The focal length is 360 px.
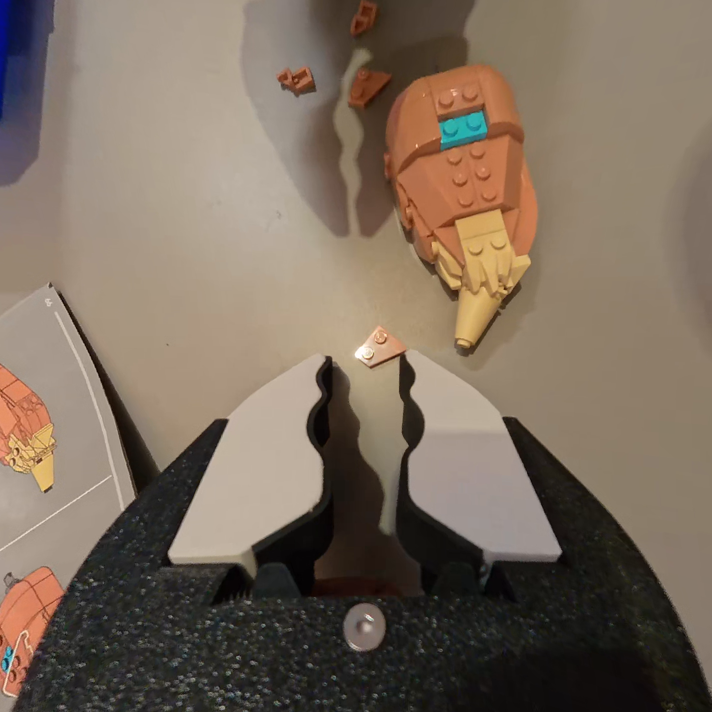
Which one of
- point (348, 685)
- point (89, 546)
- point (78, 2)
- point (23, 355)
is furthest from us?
point (78, 2)

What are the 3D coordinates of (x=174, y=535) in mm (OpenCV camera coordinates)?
(-33, 33, 64)

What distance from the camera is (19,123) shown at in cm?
18.8

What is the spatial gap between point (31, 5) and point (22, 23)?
10mm

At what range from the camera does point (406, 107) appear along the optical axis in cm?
13.3

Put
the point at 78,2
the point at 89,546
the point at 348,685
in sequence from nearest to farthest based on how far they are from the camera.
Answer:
1. the point at 348,685
2. the point at 89,546
3. the point at 78,2

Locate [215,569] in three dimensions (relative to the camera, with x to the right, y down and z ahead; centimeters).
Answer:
(-2.4, 3.7, 5.9)

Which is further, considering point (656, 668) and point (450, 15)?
point (450, 15)

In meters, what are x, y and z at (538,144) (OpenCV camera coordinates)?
(0.077, -0.088, 0.155)

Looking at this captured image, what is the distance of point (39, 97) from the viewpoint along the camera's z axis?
189 millimetres

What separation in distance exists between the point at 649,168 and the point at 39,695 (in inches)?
8.87

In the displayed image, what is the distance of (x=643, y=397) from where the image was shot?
133 millimetres

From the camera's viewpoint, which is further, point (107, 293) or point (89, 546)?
point (107, 293)

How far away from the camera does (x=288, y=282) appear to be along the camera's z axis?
0.159m

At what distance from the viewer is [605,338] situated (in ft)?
0.455

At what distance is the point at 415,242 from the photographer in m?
0.147

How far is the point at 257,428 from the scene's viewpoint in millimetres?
91

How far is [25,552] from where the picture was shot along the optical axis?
0.438 ft

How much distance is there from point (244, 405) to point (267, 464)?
0.99 inches

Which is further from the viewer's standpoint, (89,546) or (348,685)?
(89,546)

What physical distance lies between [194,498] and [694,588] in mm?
172

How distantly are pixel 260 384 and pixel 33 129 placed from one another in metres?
0.169

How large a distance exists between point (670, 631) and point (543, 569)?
18 mm
